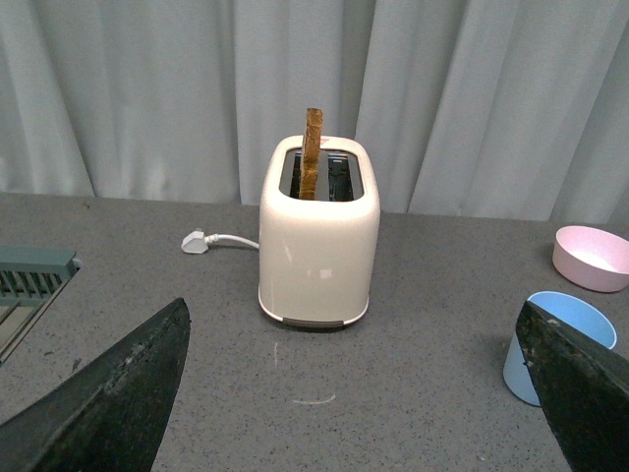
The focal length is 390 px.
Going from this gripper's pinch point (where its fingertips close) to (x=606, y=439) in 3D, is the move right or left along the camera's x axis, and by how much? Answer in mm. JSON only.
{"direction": "right", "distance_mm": 44}

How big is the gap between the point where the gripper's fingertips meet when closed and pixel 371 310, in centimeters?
40.7

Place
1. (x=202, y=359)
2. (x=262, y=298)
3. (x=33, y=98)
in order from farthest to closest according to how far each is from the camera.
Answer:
(x=33, y=98) → (x=262, y=298) → (x=202, y=359)

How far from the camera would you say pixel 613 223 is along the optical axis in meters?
0.725

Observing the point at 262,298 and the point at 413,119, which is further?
the point at 413,119

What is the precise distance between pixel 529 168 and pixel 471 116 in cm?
15.2

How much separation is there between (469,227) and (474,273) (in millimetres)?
141

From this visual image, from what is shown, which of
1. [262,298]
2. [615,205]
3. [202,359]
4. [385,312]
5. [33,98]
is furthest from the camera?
[615,205]

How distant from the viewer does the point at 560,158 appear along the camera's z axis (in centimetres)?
64.7

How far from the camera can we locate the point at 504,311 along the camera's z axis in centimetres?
51.1

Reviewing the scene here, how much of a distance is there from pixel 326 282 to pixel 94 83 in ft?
1.615

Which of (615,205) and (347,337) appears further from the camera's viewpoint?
(615,205)

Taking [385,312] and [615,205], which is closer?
[385,312]

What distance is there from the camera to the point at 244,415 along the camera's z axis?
36.9 centimetres

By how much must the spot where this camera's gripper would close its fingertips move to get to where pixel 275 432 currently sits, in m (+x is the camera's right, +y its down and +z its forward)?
(-0.045, 0.155, 0.255)

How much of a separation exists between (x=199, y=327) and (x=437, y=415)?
27.4cm

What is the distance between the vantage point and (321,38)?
1.793 ft

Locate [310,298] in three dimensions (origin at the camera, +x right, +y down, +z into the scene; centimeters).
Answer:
(-0.4, 6.2, 42.7)

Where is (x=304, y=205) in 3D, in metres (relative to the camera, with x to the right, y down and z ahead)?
(-0.010, -0.035, 0.382)

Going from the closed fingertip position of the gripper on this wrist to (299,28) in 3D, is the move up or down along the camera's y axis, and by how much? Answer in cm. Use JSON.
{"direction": "up", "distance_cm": 31.4}

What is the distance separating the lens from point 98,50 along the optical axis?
0.574 m

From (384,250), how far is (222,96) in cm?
34.7

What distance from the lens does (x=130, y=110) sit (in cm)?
62.4

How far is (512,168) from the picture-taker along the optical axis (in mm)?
660

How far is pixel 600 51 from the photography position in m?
0.554

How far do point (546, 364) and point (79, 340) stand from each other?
472mm

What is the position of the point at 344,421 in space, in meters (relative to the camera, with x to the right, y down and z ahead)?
(0.029, 0.170, 0.369)
